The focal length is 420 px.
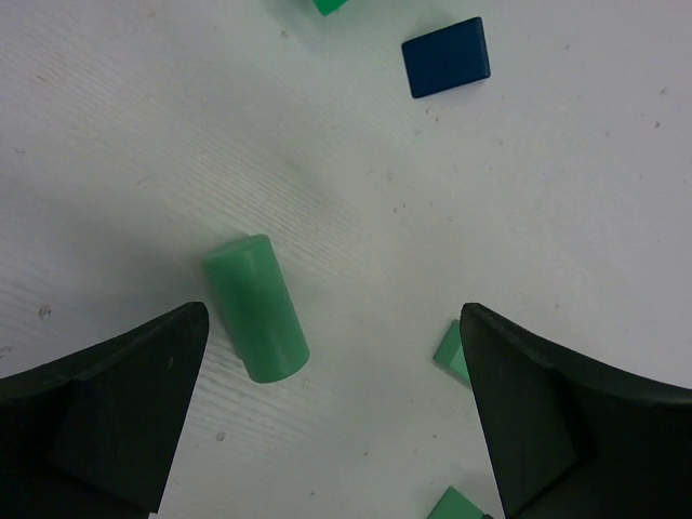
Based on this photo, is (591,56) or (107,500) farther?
(591,56)

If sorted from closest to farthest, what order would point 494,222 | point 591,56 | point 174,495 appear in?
point 174,495
point 494,222
point 591,56

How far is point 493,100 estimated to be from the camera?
0.255 m

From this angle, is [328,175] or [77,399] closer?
[77,399]

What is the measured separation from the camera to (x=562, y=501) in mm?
79

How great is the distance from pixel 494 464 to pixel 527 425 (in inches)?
1.20

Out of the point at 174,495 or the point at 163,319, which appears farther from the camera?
the point at 174,495

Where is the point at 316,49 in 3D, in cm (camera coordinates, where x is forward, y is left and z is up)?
(19.7, 1.7, 10.1)

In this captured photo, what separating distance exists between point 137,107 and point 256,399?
0.450 feet

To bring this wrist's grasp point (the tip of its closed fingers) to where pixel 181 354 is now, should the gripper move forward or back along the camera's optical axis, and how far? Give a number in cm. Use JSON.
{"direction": "back", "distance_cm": 1.9}

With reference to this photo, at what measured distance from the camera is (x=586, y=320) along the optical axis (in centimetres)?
32.6

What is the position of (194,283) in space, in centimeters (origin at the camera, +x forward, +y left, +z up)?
(18.2, 6.9, -0.9)

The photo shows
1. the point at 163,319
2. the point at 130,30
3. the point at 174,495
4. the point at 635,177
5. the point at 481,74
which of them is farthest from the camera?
the point at 635,177

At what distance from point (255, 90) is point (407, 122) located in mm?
83

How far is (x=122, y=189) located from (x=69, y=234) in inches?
0.99

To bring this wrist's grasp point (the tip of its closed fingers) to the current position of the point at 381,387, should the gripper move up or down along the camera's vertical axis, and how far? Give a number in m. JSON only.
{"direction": "down", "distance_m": 0.045}

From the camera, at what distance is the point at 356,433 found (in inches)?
9.08

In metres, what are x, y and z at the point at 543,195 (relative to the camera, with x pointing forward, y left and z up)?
(0.286, -0.130, 0.046)

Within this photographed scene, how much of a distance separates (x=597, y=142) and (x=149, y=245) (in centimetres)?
30.9

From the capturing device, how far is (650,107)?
13.31 inches

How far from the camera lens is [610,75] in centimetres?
30.8

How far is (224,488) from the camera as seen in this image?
0.648 feet

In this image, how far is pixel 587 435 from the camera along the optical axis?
2.73 inches

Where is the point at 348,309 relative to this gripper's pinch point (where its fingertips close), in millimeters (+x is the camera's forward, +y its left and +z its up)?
(72, -6, 0)

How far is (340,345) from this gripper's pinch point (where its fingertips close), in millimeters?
74

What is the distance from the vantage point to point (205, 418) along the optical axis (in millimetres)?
190

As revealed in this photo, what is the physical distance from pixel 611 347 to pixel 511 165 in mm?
192
